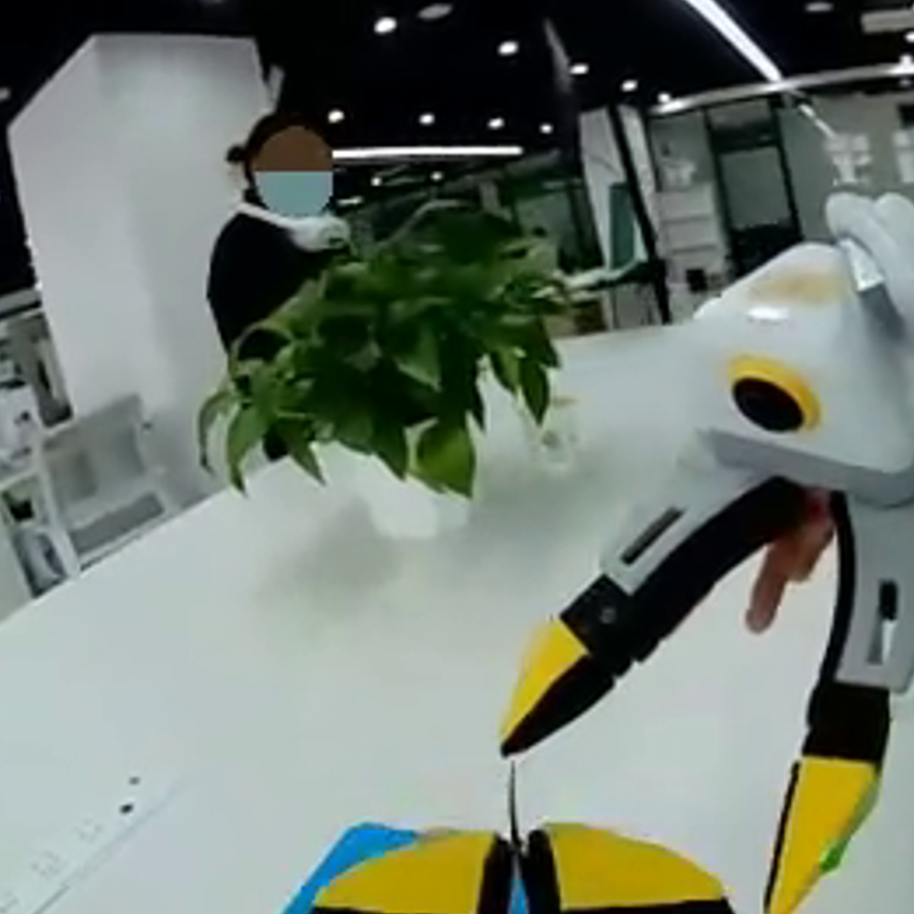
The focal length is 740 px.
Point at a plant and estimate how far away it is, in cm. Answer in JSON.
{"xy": [376, 355], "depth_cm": 65.4}
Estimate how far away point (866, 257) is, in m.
0.183
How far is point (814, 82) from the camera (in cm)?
483.4
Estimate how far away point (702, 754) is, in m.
0.387
